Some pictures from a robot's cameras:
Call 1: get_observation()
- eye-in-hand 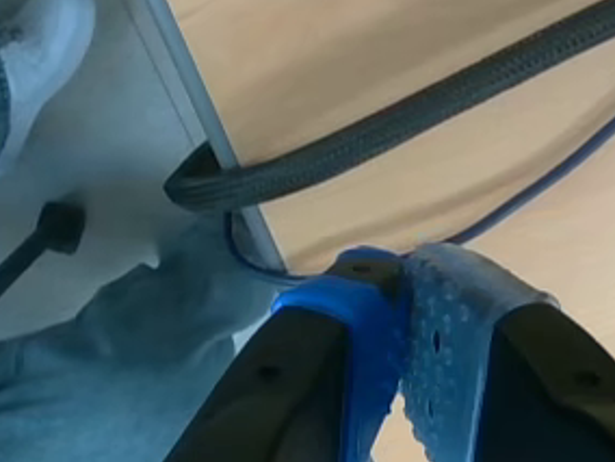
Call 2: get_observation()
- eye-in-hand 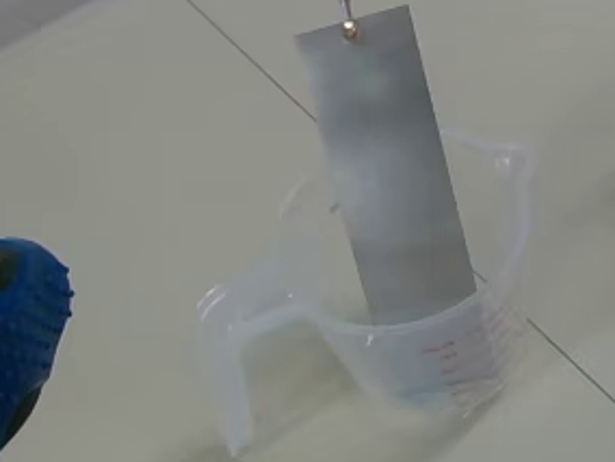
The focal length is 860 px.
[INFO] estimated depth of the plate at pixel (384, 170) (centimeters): 33
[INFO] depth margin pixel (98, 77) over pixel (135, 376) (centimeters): 16
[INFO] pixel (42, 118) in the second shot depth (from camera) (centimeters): 55
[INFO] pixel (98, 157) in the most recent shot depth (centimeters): 51
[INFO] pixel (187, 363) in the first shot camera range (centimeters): 73
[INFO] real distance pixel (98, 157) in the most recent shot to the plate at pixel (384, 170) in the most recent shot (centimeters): 24
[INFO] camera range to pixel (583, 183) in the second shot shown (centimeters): 41
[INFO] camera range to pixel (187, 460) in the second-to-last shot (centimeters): 8
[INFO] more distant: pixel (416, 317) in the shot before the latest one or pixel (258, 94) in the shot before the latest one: pixel (258, 94) in the shot before the latest one
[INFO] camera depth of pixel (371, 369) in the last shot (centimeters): 31
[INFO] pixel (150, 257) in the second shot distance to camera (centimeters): 45
